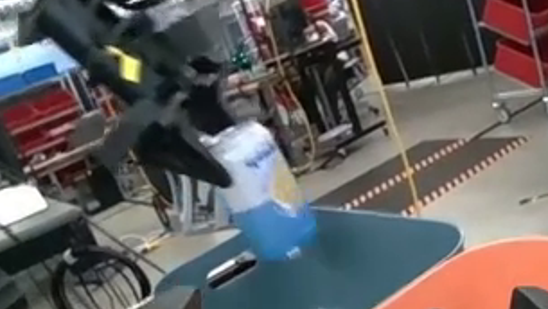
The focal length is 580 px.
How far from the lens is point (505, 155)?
145.21 inches

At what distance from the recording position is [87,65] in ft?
1.622

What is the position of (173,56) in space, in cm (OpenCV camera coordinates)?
(-8.4, -8.1, 50.7)

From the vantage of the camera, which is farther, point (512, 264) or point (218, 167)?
point (218, 167)

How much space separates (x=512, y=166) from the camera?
3439 mm

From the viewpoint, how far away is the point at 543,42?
13.974 ft

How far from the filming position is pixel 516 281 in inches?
14.50

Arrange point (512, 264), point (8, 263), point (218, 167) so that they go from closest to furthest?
1. point (512, 264)
2. point (218, 167)
3. point (8, 263)

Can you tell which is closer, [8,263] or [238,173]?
[238,173]

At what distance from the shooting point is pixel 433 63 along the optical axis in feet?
18.054

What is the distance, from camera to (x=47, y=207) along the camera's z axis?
1.176 meters

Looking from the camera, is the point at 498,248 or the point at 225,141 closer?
the point at 498,248

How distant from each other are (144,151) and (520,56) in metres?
4.464

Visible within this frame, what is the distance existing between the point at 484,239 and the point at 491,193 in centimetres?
58.8

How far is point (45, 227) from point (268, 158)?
2.340 feet

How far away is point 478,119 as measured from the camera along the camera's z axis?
460.0cm

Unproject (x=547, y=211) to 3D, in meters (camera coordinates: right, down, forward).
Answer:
(1.310, 0.271, 2.742)

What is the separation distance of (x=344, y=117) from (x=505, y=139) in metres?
1.580

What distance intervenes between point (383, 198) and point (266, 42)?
1.938 m

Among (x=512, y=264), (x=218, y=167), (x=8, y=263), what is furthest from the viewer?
(x=8, y=263)

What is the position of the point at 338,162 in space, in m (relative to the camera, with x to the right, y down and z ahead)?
(0.542, 0.075, 4.891)

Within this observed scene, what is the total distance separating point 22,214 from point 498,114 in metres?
4.025

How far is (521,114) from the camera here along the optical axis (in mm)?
4364
